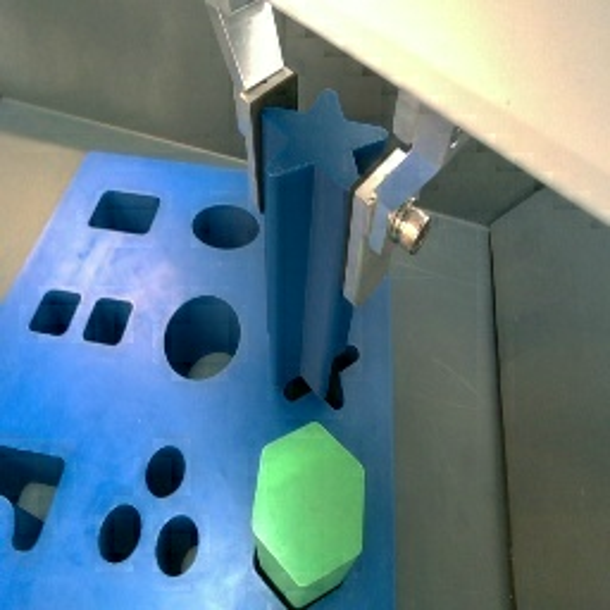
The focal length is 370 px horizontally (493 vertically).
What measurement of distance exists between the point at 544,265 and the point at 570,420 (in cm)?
9.2

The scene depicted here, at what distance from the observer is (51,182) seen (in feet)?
1.109

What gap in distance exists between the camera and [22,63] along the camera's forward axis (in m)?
0.374

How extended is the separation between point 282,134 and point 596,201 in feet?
0.292

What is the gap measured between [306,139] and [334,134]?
0.033 ft

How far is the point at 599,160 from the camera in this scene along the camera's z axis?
6.1 cm

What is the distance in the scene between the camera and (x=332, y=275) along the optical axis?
131 millimetres

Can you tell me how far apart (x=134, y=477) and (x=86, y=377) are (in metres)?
0.053

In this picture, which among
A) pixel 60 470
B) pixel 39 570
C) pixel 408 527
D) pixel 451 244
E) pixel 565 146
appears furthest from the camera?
pixel 451 244

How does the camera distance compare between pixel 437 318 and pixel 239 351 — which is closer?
pixel 239 351

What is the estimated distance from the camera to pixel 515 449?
0.229 m

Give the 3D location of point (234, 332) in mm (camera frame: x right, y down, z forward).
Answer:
(-40, 13, 232)

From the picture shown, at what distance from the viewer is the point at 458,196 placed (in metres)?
0.326

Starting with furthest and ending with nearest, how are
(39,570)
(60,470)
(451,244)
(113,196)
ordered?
(451,244), (113,196), (60,470), (39,570)

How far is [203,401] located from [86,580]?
74 mm

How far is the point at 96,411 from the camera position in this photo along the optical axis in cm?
19.0

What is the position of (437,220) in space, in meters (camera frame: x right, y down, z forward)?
(0.125, -0.057, 0.334)

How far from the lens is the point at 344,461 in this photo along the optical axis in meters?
0.132

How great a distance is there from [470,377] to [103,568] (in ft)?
0.774

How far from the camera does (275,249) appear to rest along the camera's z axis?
13.0cm

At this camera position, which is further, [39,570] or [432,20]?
[39,570]

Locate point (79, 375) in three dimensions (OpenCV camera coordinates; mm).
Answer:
(-117, 28, 198)
